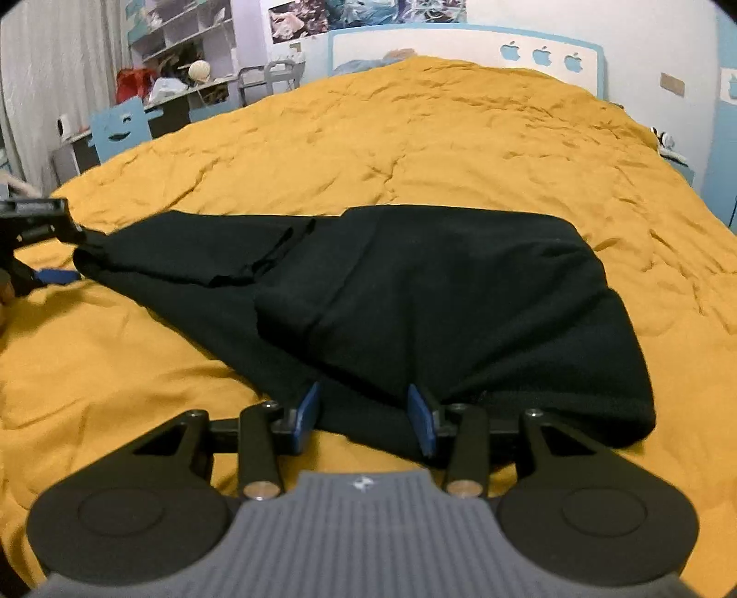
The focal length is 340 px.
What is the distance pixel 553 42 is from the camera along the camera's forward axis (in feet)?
3.89

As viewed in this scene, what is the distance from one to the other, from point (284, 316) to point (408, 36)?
6.739ft

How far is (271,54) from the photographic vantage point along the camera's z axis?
181.9 centimetres

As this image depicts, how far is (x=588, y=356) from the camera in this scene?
135 mm

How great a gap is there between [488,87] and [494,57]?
1.948 feet

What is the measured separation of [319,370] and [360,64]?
1.68 meters

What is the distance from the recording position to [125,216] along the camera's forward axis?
0.41m

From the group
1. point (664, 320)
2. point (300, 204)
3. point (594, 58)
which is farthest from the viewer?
point (594, 58)

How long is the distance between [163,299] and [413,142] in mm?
503

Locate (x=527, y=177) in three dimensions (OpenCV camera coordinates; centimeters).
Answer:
(21.0, -17.7, 39.3)

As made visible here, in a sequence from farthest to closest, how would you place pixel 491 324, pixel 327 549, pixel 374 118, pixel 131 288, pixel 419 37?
1. pixel 419 37
2. pixel 374 118
3. pixel 131 288
4. pixel 491 324
5. pixel 327 549

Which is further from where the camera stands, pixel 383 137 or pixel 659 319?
pixel 383 137

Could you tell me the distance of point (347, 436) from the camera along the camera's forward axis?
132 millimetres

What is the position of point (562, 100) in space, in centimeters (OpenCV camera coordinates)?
(74.2, -80.3, 97.5)

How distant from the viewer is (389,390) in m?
0.14

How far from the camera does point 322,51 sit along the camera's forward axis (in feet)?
5.61

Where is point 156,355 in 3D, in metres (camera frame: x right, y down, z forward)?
(-0.126, 0.026, 0.182)

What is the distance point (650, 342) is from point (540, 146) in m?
0.52

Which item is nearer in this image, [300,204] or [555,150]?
[300,204]

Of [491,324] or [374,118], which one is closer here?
[491,324]

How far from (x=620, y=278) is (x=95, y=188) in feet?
2.95

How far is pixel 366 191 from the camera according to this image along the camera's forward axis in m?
0.36

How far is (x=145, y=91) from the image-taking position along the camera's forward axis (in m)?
1.86
